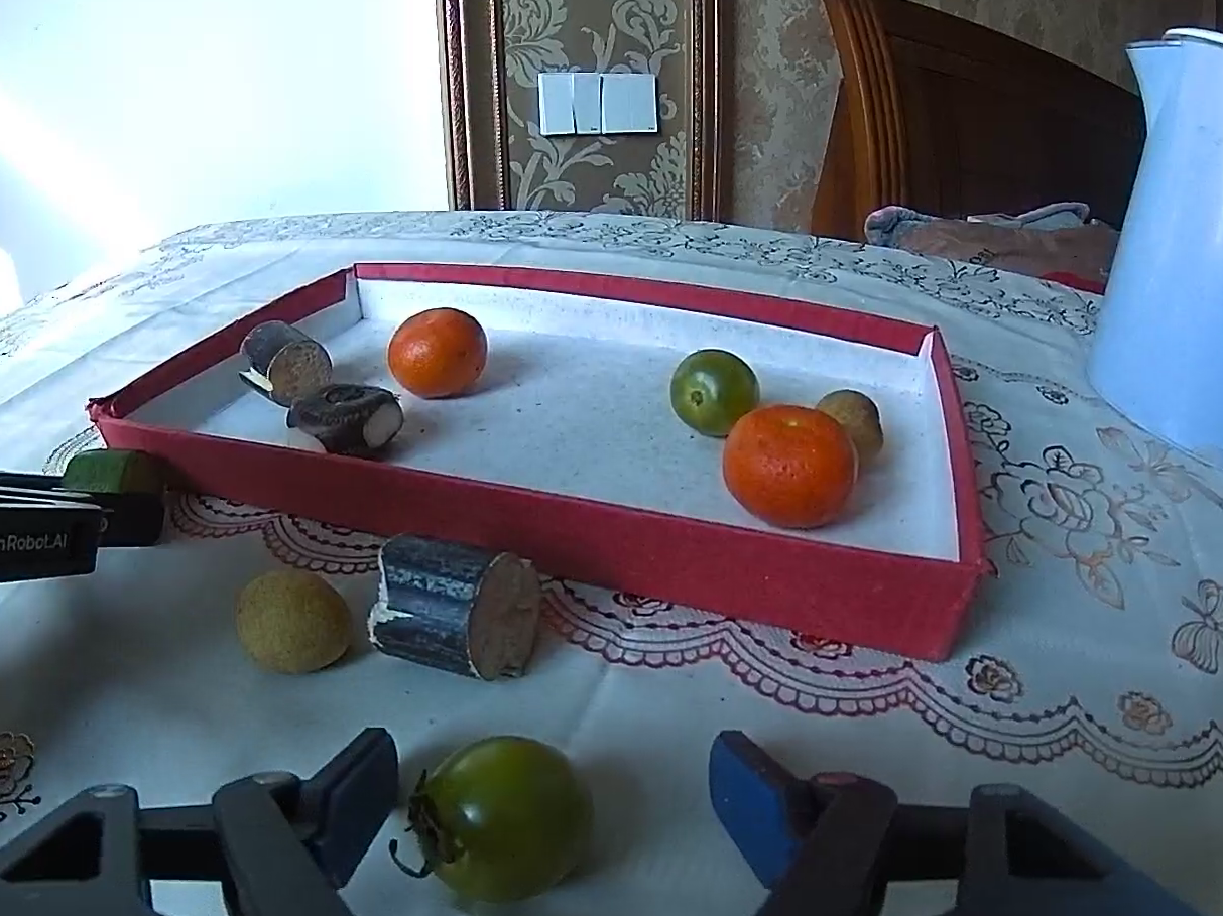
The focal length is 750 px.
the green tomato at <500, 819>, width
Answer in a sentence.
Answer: I'd estimate 1.3 inches.
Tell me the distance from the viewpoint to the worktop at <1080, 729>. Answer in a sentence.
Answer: That's 6.4 inches.
